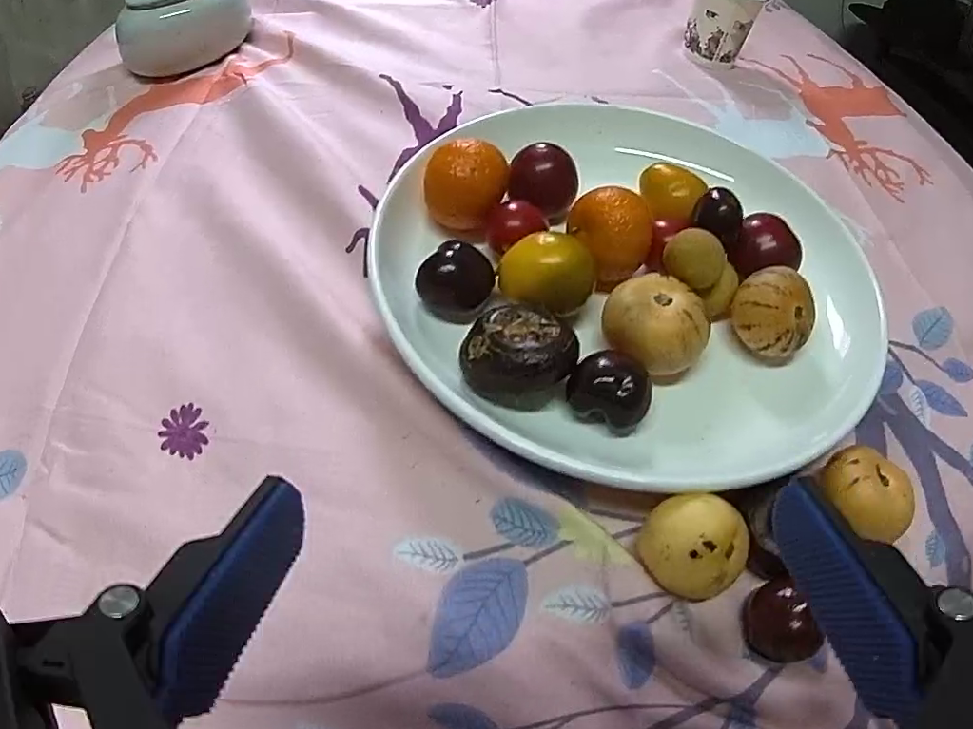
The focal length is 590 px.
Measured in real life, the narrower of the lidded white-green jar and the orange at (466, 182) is the orange.
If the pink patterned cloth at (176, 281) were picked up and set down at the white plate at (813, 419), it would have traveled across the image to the right.
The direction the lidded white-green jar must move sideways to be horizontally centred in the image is right.
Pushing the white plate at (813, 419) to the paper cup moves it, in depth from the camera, farther
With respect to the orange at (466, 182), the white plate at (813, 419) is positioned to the right in the frame.
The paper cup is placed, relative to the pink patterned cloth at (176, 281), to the right in this shot.
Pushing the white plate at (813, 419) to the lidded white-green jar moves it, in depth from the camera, farther
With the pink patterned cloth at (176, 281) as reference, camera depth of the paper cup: farther.
